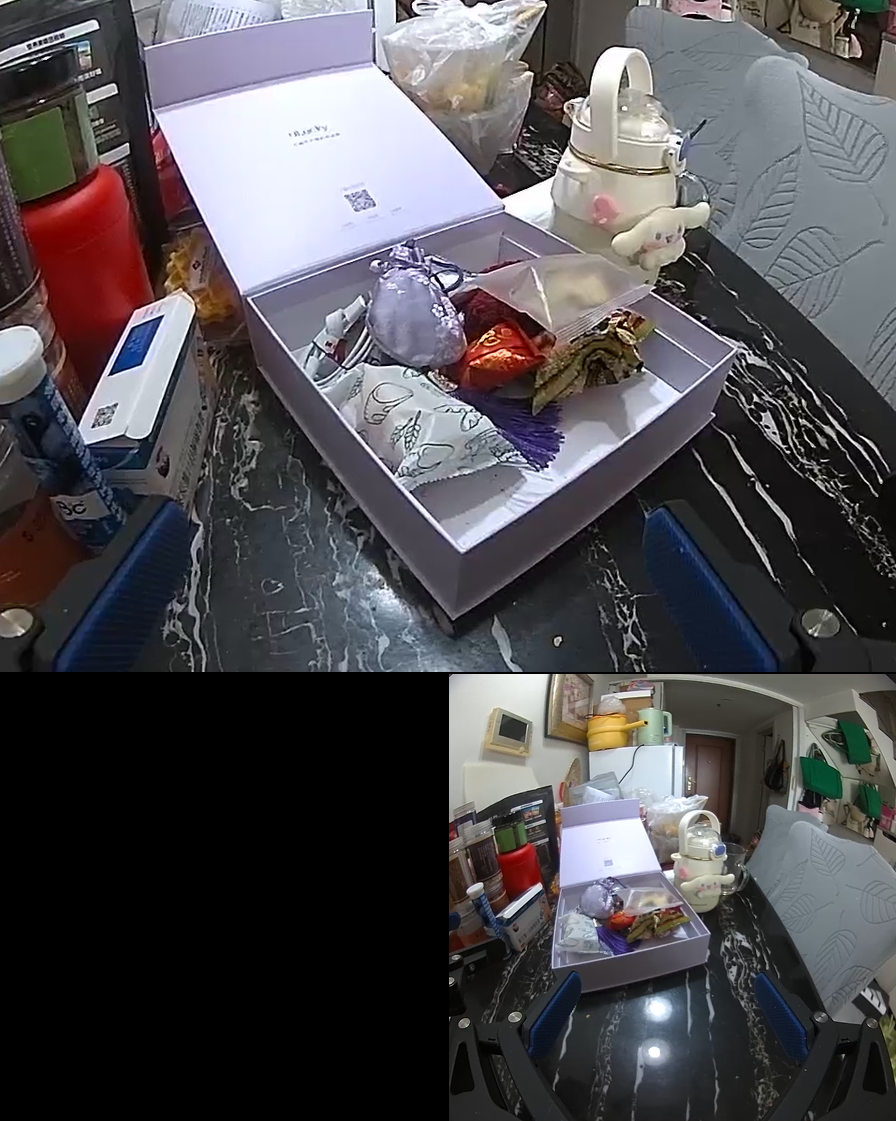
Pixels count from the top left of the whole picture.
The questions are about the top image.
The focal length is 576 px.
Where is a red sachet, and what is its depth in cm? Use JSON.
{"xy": [502, 349], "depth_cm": 33.6}
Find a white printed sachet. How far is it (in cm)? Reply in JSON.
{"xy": [423, 429], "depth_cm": 26.7}
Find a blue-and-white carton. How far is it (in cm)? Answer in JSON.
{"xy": [146, 395], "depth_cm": 25.3}
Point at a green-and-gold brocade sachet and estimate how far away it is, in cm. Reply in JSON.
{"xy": [593, 354], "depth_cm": 32.7}
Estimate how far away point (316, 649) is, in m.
0.232
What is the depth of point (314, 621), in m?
0.244
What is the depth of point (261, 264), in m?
0.367
